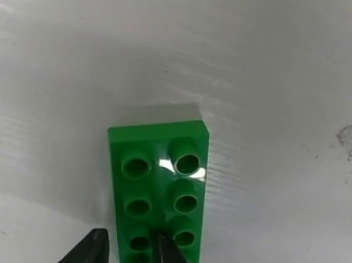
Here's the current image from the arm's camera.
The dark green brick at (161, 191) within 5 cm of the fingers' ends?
Yes
